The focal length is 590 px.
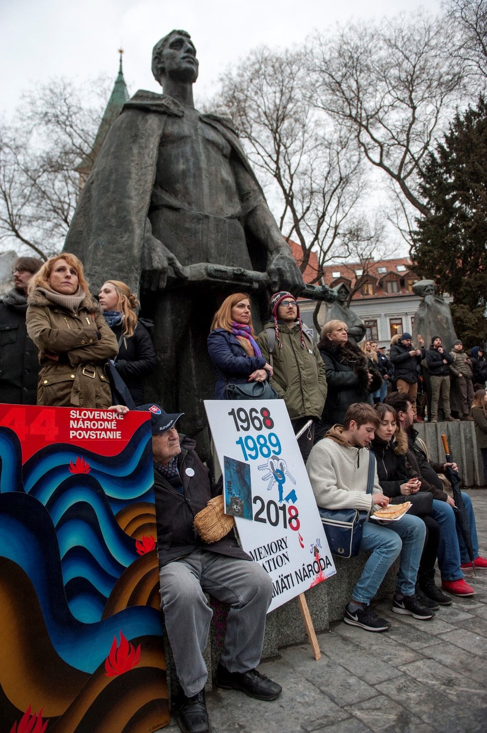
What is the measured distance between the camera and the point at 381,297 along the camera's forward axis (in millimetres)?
47188

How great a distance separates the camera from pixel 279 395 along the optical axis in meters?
4.20

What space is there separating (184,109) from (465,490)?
7.07 m

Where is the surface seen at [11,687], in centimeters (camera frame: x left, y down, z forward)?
(80, 111, 203)

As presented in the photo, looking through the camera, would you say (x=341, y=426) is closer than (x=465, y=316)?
Yes

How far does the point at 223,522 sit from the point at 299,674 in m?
0.81

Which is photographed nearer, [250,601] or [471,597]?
[250,601]

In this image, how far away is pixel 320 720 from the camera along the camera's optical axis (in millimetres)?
2439

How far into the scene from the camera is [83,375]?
3.09 metres

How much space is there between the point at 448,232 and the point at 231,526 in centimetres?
2260

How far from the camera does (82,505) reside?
2379 millimetres

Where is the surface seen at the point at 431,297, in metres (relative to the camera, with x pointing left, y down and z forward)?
(-4.59, -1.68, 14.38)

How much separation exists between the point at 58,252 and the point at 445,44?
14.2 meters

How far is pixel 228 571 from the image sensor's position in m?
2.85

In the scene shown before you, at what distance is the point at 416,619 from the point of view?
3594 millimetres

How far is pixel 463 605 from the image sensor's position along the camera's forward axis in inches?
151

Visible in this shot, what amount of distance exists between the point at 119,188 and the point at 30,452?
2.83m

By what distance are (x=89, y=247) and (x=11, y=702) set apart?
3181 millimetres

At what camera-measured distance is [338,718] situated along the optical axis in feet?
8.01

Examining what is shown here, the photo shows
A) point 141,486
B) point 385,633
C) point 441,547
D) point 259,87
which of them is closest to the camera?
point 141,486

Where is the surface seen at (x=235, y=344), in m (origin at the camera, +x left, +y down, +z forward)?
(0.06, -0.15, 3.97)

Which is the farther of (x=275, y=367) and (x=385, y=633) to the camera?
(x=275, y=367)

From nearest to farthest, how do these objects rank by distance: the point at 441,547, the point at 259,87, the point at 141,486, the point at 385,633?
1. the point at 141,486
2. the point at 385,633
3. the point at 441,547
4. the point at 259,87
